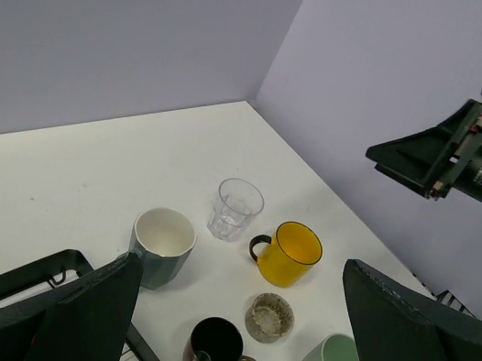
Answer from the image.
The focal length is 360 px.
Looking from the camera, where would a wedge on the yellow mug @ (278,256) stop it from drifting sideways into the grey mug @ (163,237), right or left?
left
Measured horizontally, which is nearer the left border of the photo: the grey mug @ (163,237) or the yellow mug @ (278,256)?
the grey mug
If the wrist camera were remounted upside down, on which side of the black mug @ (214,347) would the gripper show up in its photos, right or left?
left
